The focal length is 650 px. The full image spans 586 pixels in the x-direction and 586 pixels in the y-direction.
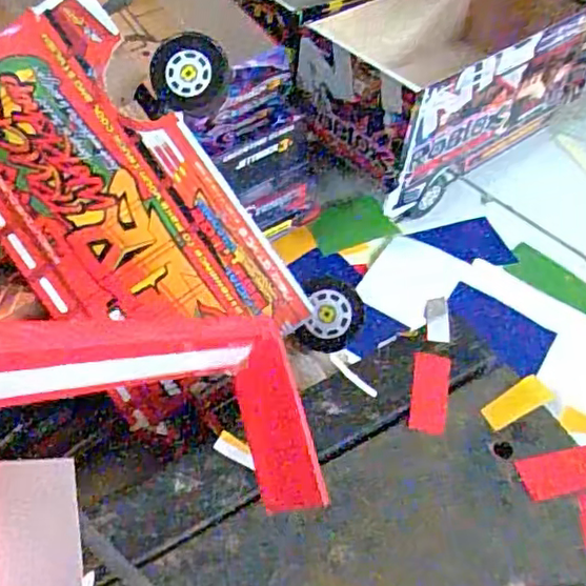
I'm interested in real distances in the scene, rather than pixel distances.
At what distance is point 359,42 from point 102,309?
339 millimetres

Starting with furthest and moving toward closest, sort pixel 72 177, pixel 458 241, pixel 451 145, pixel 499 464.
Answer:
pixel 458 241
pixel 451 145
pixel 72 177
pixel 499 464

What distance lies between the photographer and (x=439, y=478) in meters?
0.310

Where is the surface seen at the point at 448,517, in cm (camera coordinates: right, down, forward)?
(6.4, 9.3, 30.0)

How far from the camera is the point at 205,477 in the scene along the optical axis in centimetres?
30.2

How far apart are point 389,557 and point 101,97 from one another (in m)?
0.292

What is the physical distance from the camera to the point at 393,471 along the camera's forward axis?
31.0 cm

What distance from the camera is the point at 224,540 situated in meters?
0.287

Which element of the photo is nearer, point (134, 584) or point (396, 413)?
point (134, 584)

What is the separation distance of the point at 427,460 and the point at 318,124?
0.334 meters

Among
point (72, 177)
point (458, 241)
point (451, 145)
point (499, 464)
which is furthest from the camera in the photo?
point (458, 241)

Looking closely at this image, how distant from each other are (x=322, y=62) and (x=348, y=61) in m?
0.030

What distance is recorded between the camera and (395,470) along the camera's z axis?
1.019 ft

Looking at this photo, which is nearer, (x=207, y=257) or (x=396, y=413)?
(x=396, y=413)

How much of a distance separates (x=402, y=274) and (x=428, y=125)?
151mm

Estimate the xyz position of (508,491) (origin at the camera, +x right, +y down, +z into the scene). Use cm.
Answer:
(9.1, 8.4, 30.7)

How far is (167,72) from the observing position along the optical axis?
1.307 feet

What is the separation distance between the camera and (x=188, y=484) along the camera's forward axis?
0.300 m

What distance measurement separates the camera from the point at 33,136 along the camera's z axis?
1.246 ft

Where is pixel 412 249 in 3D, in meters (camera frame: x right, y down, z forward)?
(0.109, -0.042, 0.621)

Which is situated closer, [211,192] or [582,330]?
[211,192]

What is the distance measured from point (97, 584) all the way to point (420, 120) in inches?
14.89

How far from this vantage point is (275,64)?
53.2 cm
